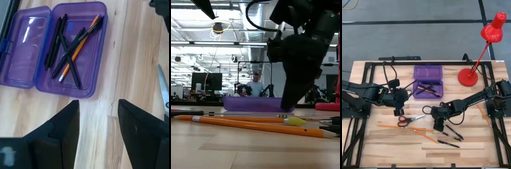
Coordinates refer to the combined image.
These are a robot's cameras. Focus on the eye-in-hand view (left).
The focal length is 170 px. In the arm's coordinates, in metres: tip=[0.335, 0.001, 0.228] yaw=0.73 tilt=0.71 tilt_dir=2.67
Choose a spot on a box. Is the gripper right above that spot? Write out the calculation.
Box: pixel (54, 49)
Spot straight below the gripper: (127, 122)
Offset right in the image ≈ -0.158 m
Offset up in the image ≈ 0.175 m
Image right, in the arm's axes = (cos(yaw), sin(yaw)) = (cos(0.73), sin(0.73)) = (0.745, 0.667)
Image up, in the arm's axes = (-sin(yaw), cos(yaw)) = (-0.667, 0.745)
Move = offset right × image right + offset up × image up = -0.158 × (0.745, 0.667) + 0.175 × (-0.667, 0.745) = (-0.234, 0.025) m
Goal = tip + move = (0.335, 0.001) + (-0.234, 0.025) = (0.101, 0.026) m
Length of the move = √((-0.234)² + 0.025²) = 0.235 m
Lined up (within 0.02 m)? 0.235 ≥ 0.02, so no
